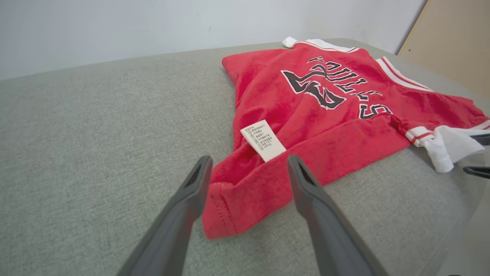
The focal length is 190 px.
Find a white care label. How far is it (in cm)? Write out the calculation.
Position in the image: (263, 140)
Edges: (251, 124), (274, 157)
Apparent span = sqrt((274 - 251)**2 + (157 - 124)**2) = 40 px
True span ~ 3.1 cm
Depth = focal length * true span / apparent span = 190 * 3.1 / 40 = 14.7 cm
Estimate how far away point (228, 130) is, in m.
0.190
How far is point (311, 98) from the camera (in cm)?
19.3
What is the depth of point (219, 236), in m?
0.113
